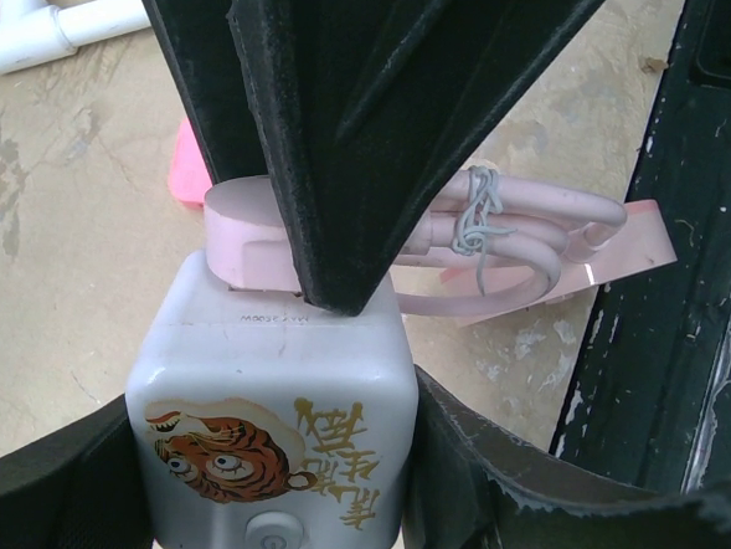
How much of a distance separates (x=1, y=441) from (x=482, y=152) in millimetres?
353

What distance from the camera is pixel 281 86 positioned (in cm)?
8.0

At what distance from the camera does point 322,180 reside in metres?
0.092

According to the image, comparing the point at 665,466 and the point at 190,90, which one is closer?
the point at 190,90

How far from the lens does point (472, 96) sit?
94 mm

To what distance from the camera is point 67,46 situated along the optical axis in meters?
0.369

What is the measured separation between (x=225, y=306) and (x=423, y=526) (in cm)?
5.8

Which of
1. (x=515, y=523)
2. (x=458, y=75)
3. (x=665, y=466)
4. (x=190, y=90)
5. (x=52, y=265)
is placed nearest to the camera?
(x=515, y=523)

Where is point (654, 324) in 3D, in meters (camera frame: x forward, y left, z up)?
(0.298, -0.154, -0.027)

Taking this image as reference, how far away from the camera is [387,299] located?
116 mm

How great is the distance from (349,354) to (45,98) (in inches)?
15.51

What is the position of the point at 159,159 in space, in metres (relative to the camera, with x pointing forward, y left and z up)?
(0.356, 0.142, 0.079)

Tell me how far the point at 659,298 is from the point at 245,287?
26.6 centimetres

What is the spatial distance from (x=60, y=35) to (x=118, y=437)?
1.235 ft

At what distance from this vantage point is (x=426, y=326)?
0.311 meters

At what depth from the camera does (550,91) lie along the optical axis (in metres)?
0.342

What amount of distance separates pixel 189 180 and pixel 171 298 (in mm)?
239

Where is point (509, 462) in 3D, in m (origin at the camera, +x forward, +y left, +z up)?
(0.081, -0.021, -0.028)

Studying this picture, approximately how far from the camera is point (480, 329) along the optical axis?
0.307 metres

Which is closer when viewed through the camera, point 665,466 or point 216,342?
point 216,342

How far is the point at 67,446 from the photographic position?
3.25 inches

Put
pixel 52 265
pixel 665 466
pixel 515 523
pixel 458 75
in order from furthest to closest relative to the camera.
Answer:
pixel 52 265 → pixel 665 466 → pixel 458 75 → pixel 515 523

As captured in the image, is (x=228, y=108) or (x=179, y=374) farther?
(x=228, y=108)
